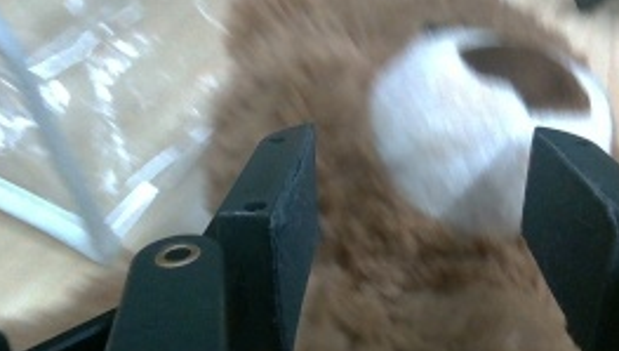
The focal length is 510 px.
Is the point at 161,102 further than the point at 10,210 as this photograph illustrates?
Yes

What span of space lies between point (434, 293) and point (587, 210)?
46mm

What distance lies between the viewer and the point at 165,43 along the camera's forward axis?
11.19 inches

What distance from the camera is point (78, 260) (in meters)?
0.216

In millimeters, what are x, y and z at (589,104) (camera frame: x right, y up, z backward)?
(68, 17, -116)

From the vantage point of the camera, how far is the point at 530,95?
0.366 feet

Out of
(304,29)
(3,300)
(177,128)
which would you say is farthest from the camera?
(177,128)

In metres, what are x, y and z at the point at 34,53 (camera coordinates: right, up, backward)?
(-0.139, 0.063, -0.278)

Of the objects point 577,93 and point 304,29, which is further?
point 304,29

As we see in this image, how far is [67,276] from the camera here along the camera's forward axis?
0.213 m

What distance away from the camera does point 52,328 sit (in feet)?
0.660

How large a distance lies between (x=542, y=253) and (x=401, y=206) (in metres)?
0.037

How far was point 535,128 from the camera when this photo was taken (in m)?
0.100

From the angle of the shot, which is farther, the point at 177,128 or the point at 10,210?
the point at 177,128

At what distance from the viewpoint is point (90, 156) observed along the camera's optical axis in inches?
9.57

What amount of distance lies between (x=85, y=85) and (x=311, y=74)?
17.4 centimetres

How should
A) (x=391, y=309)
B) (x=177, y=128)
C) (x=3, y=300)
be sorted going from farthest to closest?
(x=177, y=128), (x=3, y=300), (x=391, y=309)

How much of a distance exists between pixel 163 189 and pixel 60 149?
0.052 m

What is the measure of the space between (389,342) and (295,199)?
0.041m

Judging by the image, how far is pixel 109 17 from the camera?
29.4 cm

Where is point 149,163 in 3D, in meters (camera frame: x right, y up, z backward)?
(-0.071, 0.006, -0.242)

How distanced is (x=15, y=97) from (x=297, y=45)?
18.0cm

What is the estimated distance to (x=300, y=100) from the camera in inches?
4.98
